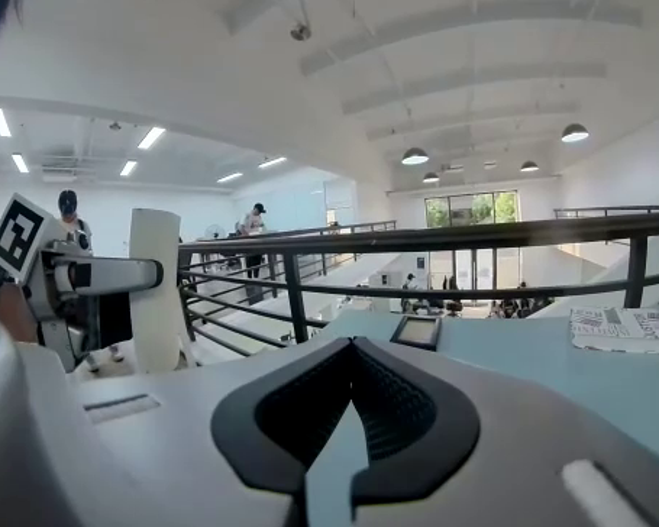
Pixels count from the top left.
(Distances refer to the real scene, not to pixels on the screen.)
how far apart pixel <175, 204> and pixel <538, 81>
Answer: About 8.44 m.
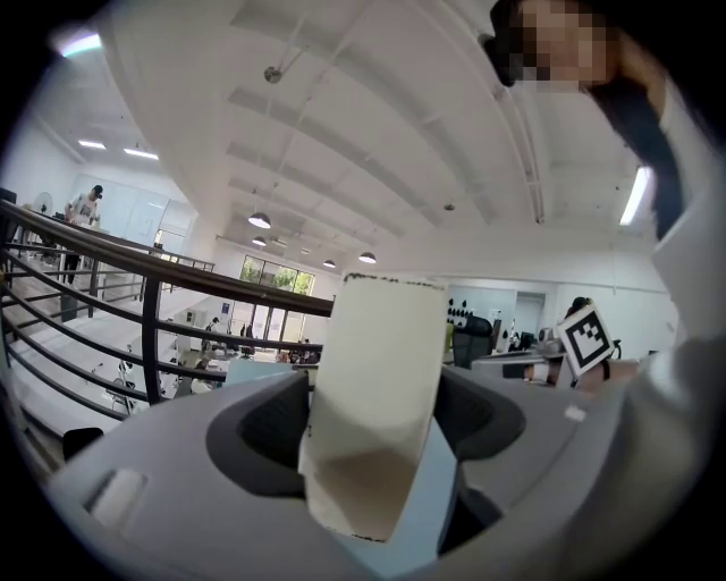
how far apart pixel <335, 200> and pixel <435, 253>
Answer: About 2.94 m.
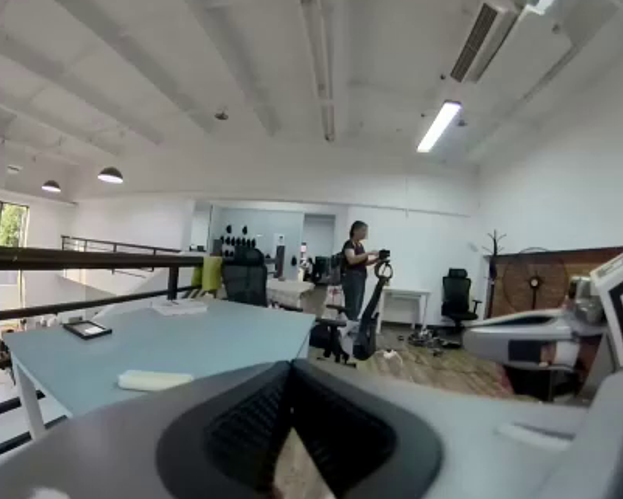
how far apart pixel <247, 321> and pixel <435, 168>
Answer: About 4.40 m.
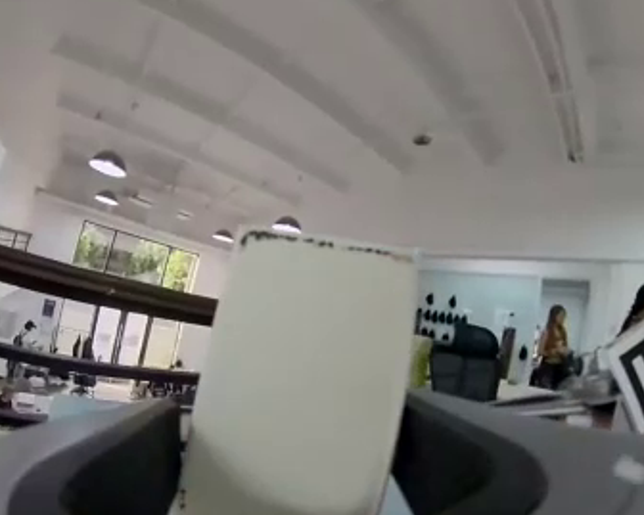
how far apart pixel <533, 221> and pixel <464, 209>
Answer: About 0.94 m.
